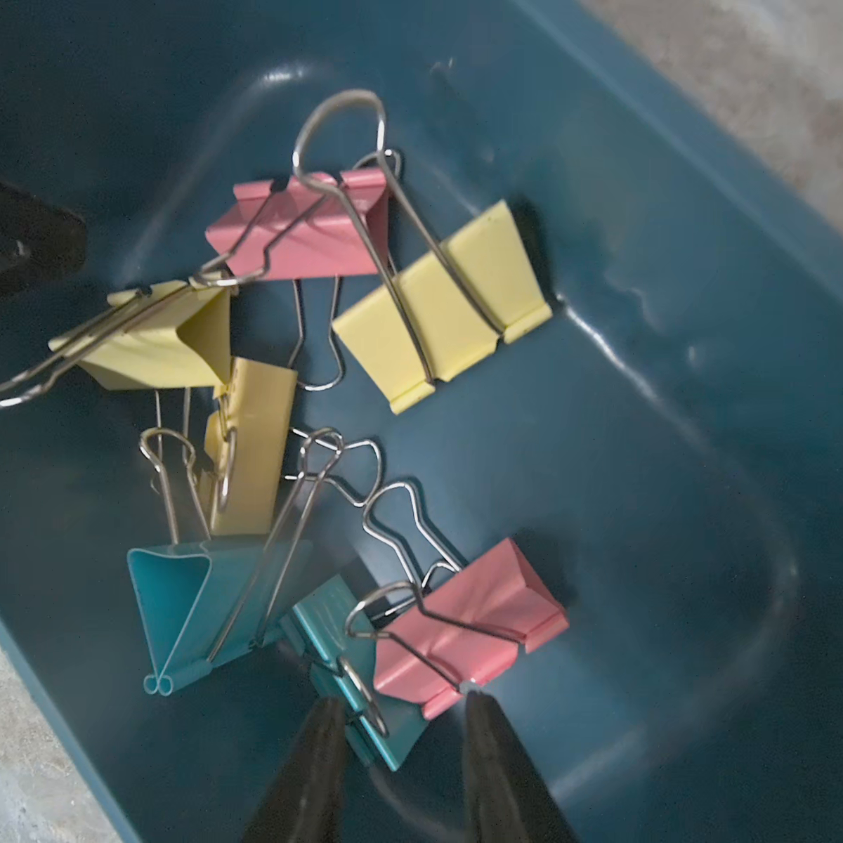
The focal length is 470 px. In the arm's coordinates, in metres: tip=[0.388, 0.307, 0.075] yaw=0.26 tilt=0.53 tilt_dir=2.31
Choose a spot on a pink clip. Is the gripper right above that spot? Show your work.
Pink clip: at (468, 627)
Where the gripper would land: (438, 651)
Gap right in the picture ≈ 0.008 m
Gap up in the picture ≈ 0.007 m
Picture right, in the arm's axes = (cos(yaw), sin(yaw)) = (cos(0.26), sin(0.26)) = (0.966, 0.257)
Picture up, in the arm's axes = (-sin(yaw), cos(yaw)) = (-0.257, 0.966)
Move = gap right × picture right + gap up × picture up = 0.008 × (0.966, 0.257) + 0.007 × (-0.257, 0.966) = (0.006, 0.009) m
New position = tip + move = (0.388, 0.307) + (0.006, 0.009) = (0.394, 0.316) m
Distance to move = √(0.006² + 0.009²) = 0.011 m
Lined up (within 0.02 m)? 0.011 < 0.02, so yes
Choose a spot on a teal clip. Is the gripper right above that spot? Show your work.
Teal clip: at (383, 736)
Where the gripper would land: (438, 651)
Gap right in the picture ≈ -0.016 m
Gap up in the picture ≈ -0.026 m
Picture right, in the arm's axes = (cos(yaw), sin(yaw)) = (cos(0.26), sin(0.26)) = (0.966, 0.257)
Picture up, in the arm's axes = (-sin(yaw), cos(yaw)) = (-0.257, 0.966)
Move = gap right × picture right + gap up × picture up = -0.016 × (0.966, 0.257) + (-0.026) × (-0.257, 0.966) = (-0.009, -0.029) m
New position = tip + move = (0.388, 0.307) + (-0.009, -0.029) = (0.379, 0.278) m
Distance to move = √((-0.009)² + (-0.029)²) = 0.030 m
Lined up (within 0.02 m)? 0.030 ≥ 0.02, so no
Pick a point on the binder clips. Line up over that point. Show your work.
Binder clips: at (252, 438)
Where the gripper would land: (438, 651)
Gap right in the picture ≈ -0.059 m
Gap up in the picture ≈ 0.053 m
Picture right, in the arm's axes = (cos(yaw), sin(yaw)) = (cos(0.26), sin(0.26)) = (0.966, 0.257)
Picture up, in the arm's axes = (-sin(yaw), cos(yaw)) = (-0.257, 0.966)
Move = gap right × picture right + gap up × picture up = -0.059 × (0.966, 0.257) + 0.053 × (-0.257, 0.966) = (-0.071, 0.036) m
New position = tip + move = (0.388, 0.307) + (-0.071, 0.036) = (0.317, 0.343) m
Distance to move = √((-0.071)² + 0.036²) = 0.080 m
Lined up before moving (within 0.02 m)? 0.080 ≥ 0.02, so no
